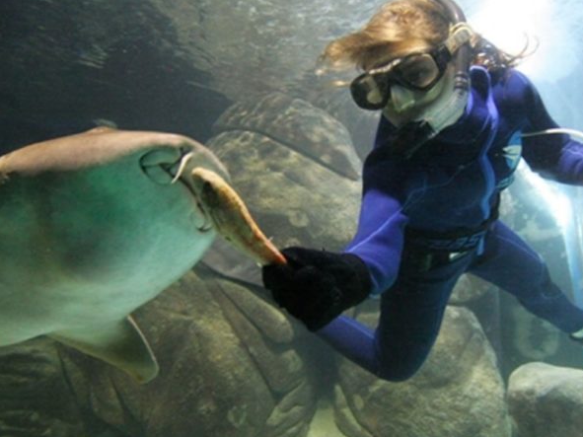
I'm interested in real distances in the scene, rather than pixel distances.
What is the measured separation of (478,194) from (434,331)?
1.38 metres

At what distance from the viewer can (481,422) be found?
22.1 ft

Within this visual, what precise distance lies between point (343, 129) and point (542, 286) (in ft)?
21.0

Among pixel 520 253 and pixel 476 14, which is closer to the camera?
pixel 520 253

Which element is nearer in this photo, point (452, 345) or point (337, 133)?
point (452, 345)

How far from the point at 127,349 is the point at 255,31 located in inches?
420

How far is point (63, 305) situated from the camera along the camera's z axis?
2.24 metres

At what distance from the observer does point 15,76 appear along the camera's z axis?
11.7m

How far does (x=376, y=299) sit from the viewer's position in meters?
7.72

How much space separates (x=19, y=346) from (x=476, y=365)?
667cm

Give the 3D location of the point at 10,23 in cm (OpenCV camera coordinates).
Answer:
(-652, -453, 975)

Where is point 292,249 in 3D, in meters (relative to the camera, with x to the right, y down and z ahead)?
(0.00, 0.12, 1.72)

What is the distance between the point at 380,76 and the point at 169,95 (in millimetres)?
12077

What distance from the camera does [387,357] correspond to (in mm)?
4128

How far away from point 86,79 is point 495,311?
39.3 ft

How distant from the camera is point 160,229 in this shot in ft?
5.58

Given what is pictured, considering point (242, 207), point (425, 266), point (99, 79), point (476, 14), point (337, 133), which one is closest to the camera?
point (242, 207)

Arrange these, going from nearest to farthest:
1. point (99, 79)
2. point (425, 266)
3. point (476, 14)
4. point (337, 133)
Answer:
point (425, 266), point (337, 133), point (99, 79), point (476, 14)

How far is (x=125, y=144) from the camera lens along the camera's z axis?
151 centimetres

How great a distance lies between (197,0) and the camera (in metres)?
10.2

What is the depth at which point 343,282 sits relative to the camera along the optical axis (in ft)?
5.91

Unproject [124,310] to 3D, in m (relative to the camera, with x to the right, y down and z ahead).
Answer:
(-0.94, 0.51, 2.46)

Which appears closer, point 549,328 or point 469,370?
point 469,370
